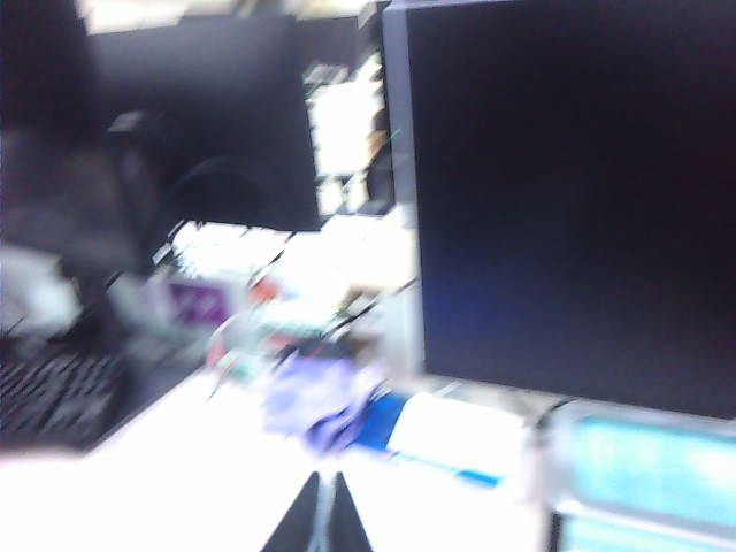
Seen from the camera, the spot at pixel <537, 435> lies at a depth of 63.6cm.
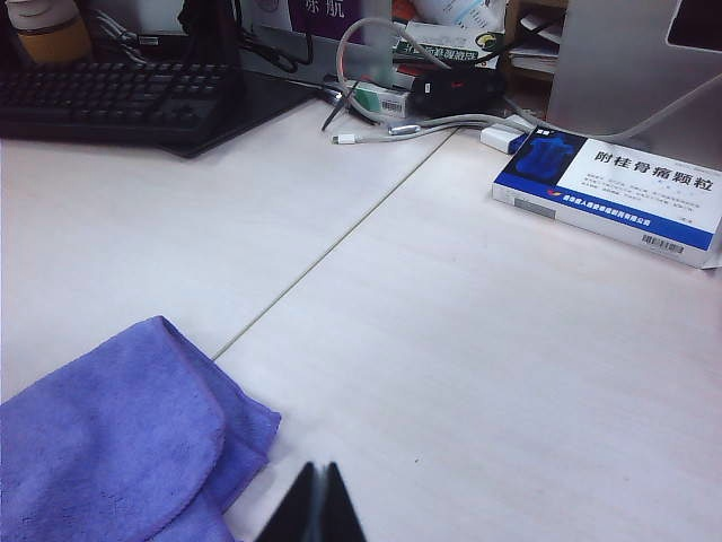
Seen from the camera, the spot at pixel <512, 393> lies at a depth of 34.0cm.
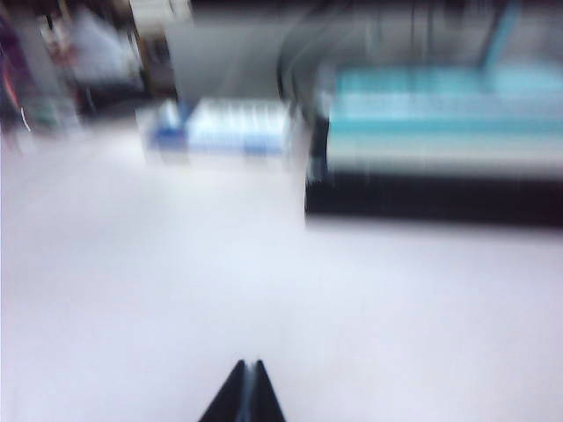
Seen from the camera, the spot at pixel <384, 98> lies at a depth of 38.5cm.
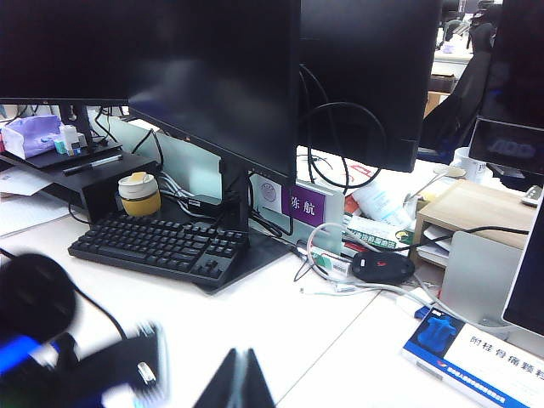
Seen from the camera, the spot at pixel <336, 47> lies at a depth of 69.9cm.
